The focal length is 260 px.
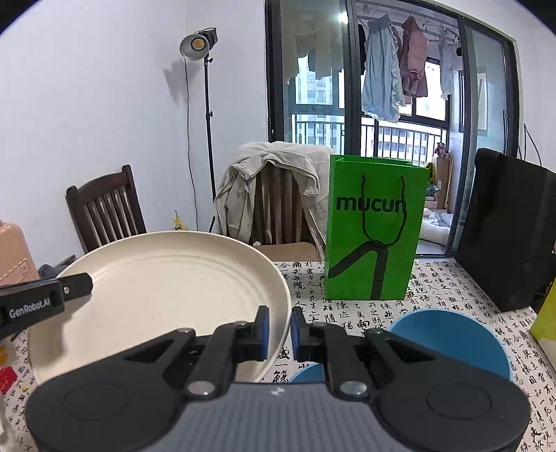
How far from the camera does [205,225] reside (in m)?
1.900

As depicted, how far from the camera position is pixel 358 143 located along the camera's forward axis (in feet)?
5.972

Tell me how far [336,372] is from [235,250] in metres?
0.158

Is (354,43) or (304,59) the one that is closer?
(354,43)

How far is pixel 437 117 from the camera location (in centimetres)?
308.1

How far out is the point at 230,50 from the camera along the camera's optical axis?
1396mm

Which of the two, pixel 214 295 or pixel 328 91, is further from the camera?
pixel 328 91

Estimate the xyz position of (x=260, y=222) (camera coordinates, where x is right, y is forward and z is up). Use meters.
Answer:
(-0.093, 1.311, 0.144)

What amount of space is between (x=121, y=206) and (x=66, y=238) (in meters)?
0.365

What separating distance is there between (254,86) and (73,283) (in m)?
1.871

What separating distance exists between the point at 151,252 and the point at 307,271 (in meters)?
0.463

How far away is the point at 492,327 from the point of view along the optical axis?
39.4cm

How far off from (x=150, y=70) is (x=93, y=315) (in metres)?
1.616

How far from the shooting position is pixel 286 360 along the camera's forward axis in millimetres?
395

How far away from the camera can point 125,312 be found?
17.3 centimetres

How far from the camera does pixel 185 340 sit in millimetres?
82

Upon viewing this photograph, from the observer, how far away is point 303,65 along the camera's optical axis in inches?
66.01

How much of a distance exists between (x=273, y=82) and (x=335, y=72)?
0.522m

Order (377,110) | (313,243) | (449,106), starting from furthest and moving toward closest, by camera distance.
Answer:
1. (449,106)
2. (377,110)
3. (313,243)

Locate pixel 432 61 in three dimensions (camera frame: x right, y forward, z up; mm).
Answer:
(1953, 2169, 2414)

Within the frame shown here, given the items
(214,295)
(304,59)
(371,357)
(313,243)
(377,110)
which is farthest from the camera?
(377,110)

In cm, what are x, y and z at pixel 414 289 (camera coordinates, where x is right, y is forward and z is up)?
(32.0, 54.9, -9.1)

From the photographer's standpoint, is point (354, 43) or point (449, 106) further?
point (449, 106)
